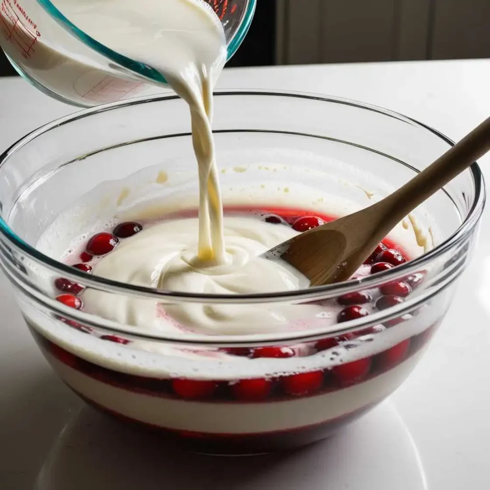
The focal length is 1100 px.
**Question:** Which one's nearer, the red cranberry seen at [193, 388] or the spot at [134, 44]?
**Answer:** The red cranberry seen at [193, 388]

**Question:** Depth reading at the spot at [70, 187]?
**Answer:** 0.648 m

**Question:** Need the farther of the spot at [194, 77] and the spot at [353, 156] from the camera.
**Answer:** The spot at [353, 156]

